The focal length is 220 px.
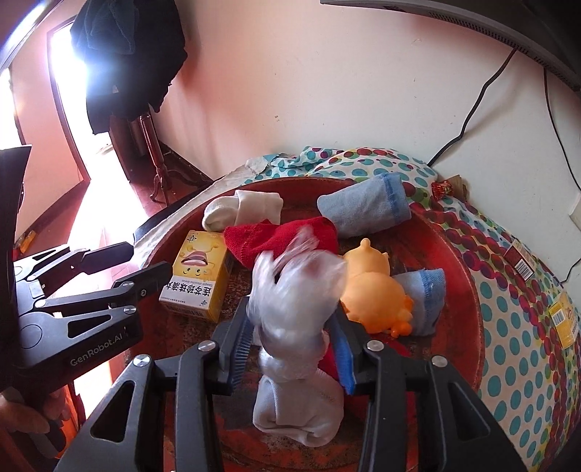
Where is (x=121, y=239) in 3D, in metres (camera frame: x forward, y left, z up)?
(1.114, 1.059, 0.045)

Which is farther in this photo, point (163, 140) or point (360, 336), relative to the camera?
point (163, 140)

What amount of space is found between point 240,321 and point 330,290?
0.135 feet

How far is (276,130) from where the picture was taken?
61.4 centimetres

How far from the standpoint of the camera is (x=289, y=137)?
591mm

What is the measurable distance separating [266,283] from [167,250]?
153 mm

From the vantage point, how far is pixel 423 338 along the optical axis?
0.171 m

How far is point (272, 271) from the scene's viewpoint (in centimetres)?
10.3

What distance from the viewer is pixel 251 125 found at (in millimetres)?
683

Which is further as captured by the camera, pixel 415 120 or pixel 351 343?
pixel 415 120

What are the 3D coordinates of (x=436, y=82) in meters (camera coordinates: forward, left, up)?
(0.237, -0.248, 0.277)

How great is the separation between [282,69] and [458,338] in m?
0.653

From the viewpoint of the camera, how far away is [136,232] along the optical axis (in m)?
0.480

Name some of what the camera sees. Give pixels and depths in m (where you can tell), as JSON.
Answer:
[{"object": "crumpled clear plastic bag", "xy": [294, 291]}, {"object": "orange toy", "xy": [374, 287], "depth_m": 0.140}, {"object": "white sock", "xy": [301, 410], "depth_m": 0.105}]

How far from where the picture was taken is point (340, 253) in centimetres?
23.9

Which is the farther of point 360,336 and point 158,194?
point 158,194

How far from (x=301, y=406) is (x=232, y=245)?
0.139 meters

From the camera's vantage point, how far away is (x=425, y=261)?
0.735 feet
